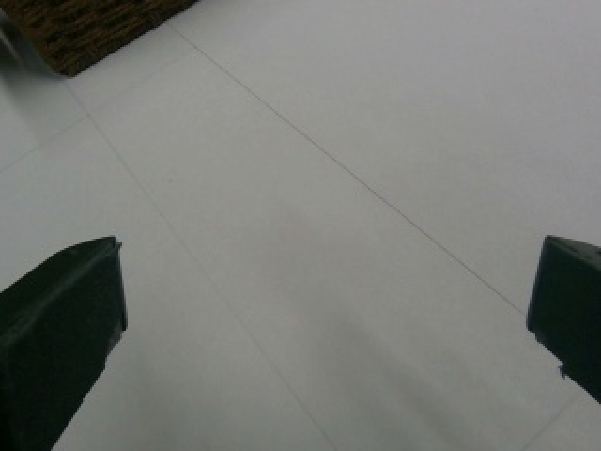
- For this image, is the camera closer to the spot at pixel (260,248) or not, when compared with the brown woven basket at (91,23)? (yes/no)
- yes
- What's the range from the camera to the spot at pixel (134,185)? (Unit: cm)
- around 24 cm
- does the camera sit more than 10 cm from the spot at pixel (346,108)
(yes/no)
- yes
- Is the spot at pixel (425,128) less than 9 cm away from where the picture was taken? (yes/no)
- no
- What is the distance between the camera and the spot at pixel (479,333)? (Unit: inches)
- around 7 in
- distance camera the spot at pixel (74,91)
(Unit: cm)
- around 30 cm
